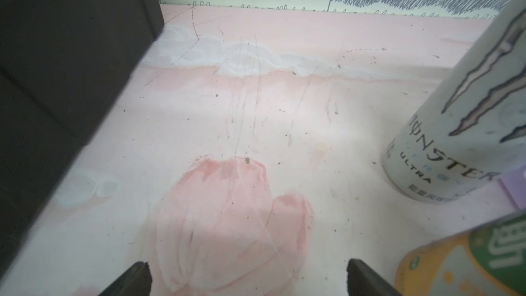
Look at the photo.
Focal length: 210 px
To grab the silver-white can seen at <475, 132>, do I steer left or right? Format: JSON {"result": "right"}
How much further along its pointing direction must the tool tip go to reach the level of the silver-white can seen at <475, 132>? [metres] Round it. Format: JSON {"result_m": 0.04}
